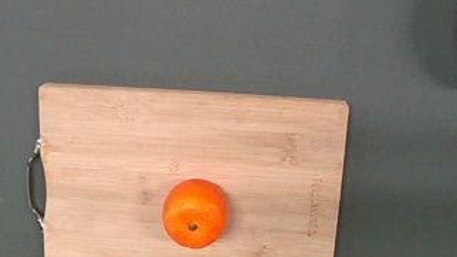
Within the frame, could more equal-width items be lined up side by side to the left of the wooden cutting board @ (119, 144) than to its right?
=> no
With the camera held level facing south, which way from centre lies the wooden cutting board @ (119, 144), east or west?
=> east
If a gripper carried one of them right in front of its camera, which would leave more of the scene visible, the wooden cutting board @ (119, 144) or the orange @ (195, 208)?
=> the orange
